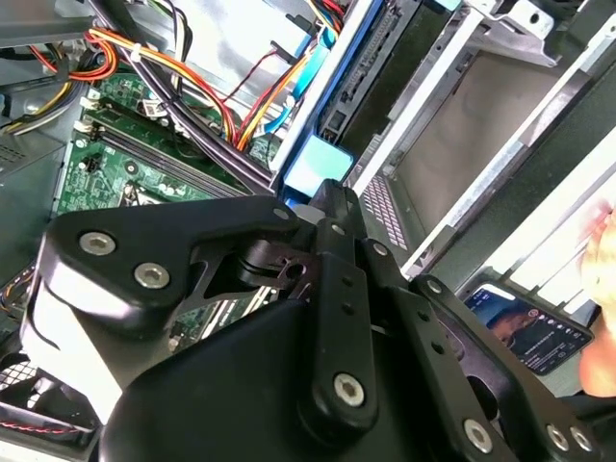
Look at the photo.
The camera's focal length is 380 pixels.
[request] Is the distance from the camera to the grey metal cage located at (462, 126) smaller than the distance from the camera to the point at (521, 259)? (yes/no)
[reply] yes
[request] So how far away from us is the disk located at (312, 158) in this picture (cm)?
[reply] about 16.9 cm
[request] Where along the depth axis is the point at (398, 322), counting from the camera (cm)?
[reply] about 9.3 cm
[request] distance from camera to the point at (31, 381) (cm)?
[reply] about 29.8 cm
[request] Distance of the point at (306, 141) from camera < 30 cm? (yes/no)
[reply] yes
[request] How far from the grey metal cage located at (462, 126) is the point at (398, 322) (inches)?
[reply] about 7.7 in
